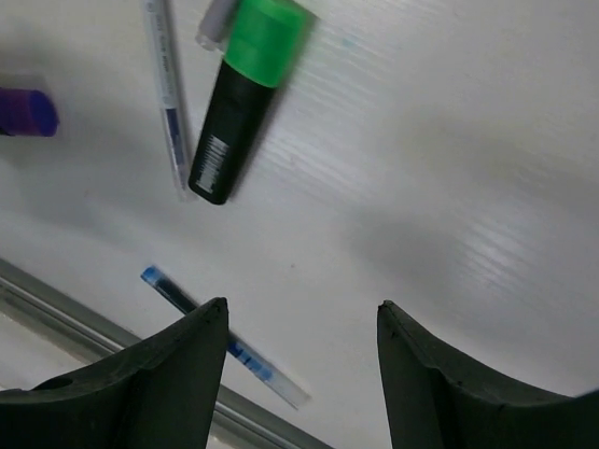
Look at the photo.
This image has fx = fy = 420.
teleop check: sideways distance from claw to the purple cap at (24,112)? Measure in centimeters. 16.1 cm to the left
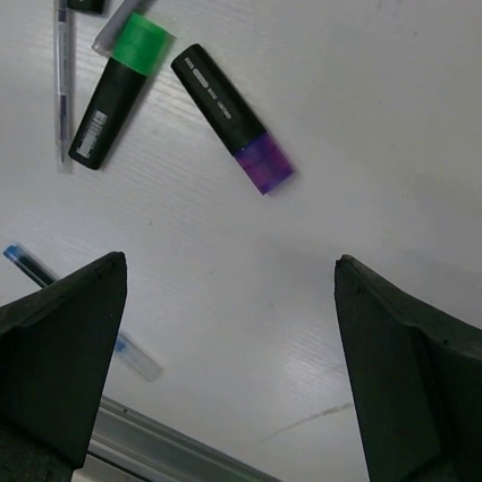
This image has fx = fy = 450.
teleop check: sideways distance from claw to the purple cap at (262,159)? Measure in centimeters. 1.5 cm to the right
